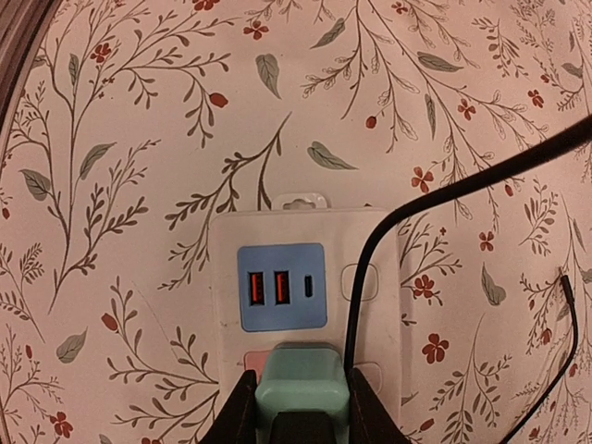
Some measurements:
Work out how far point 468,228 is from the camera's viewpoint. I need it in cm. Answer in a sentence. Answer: In camera coordinates, point 468,228 has a depth of 16 cm.
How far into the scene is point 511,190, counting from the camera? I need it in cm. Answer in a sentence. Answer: The range from the camera to point 511,190 is 17 cm.
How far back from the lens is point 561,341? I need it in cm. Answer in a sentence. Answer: Point 561,341 sits 16 cm from the camera.
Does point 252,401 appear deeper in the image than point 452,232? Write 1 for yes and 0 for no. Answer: 0
